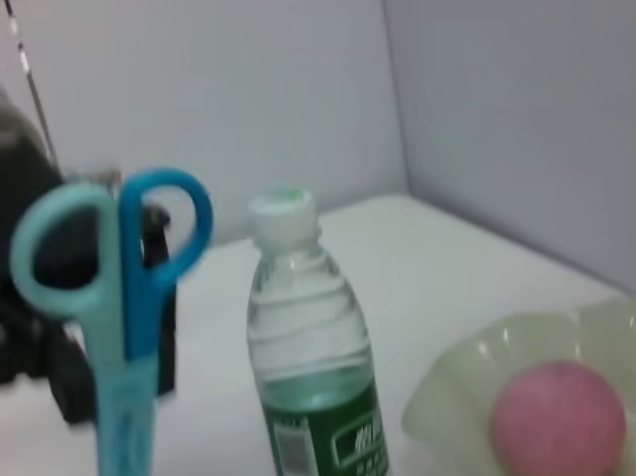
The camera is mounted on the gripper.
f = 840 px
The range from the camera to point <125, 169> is 84.0cm.
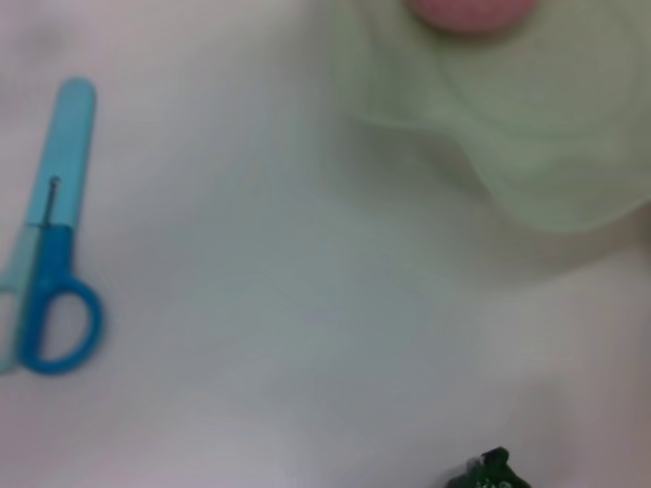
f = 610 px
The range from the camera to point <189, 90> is 26.6cm.
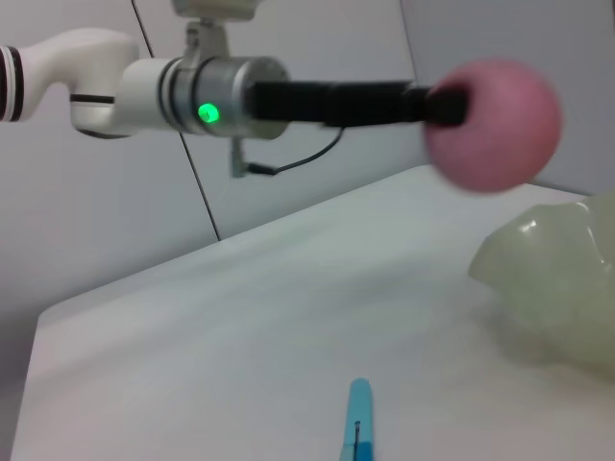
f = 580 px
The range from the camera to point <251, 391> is 45.4cm.
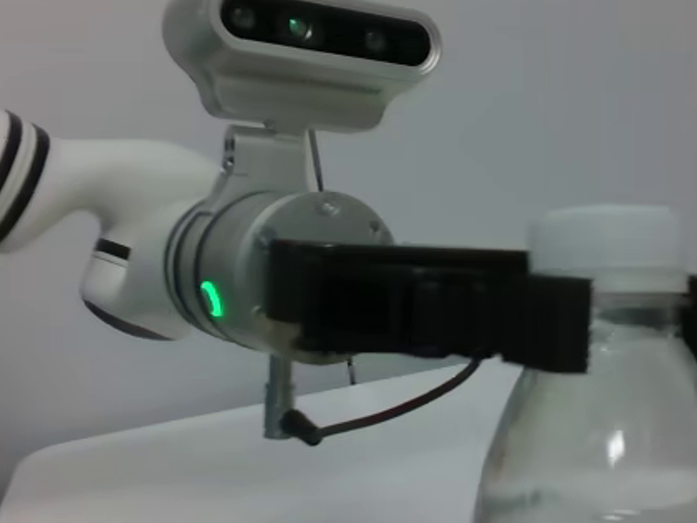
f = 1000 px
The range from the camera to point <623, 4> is 77.3cm.
